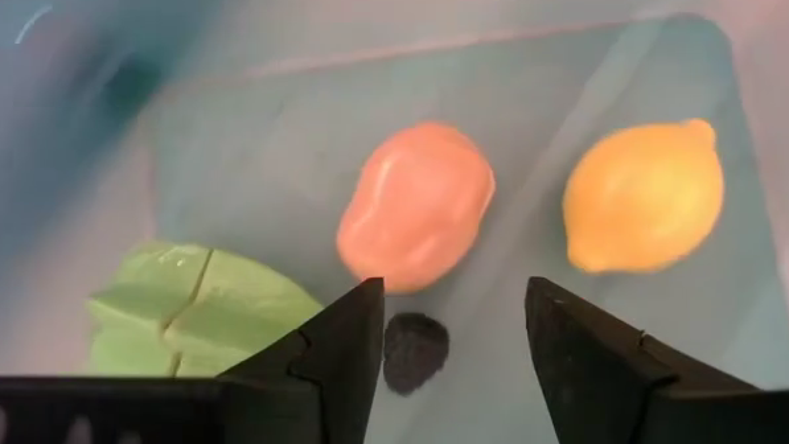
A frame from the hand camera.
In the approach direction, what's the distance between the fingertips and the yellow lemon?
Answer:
17 millimetres
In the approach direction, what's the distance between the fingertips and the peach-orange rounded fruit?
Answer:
18 millimetres
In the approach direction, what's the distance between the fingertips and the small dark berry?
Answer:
27 millimetres
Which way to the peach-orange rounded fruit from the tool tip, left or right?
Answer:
left
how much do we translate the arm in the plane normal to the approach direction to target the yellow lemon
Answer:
52 millimetres right and 22 millimetres up
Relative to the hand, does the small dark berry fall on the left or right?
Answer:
left
